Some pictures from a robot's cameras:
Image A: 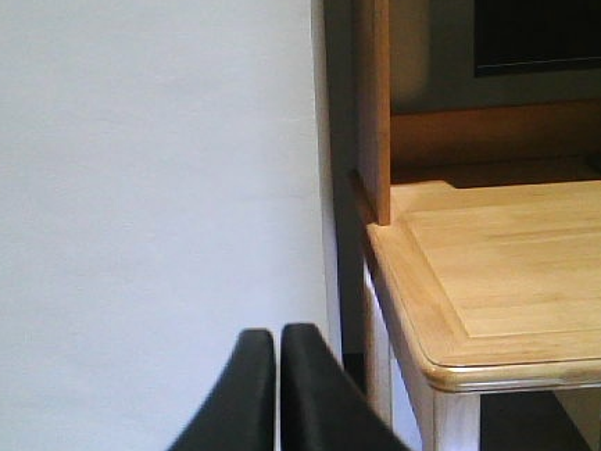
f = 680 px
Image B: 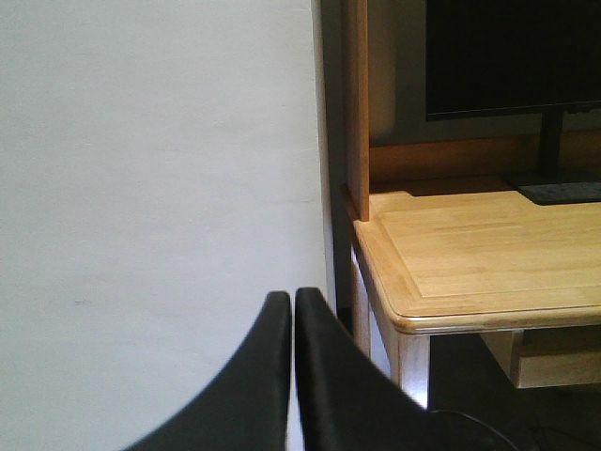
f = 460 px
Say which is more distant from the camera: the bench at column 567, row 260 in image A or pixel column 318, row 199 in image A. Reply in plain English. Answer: For the bench at column 567, row 260 in image A versus pixel column 318, row 199 in image A, the deeper object is pixel column 318, row 199 in image A.
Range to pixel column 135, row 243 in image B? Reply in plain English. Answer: Measured from the camera, pixel column 135, row 243 in image B is 82.3cm away.
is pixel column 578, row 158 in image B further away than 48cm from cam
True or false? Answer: True.
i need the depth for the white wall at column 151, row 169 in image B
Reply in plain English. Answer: The white wall at column 151, row 169 in image B is at a depth of 77.8cm.
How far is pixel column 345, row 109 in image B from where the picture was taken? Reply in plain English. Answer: The estimated depth of pixel column 345, row 109 in image B from the camera is 87.7cm.
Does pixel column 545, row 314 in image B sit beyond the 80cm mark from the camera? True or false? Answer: False.
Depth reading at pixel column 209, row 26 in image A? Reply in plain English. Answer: The distance between the lens and pixel column 209, row 26 in image A is 72.4cm.
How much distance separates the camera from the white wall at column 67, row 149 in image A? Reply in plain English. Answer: Along the camera's viewing axis, the white wall at column 67, row 149 in image A is 76.7cm out.
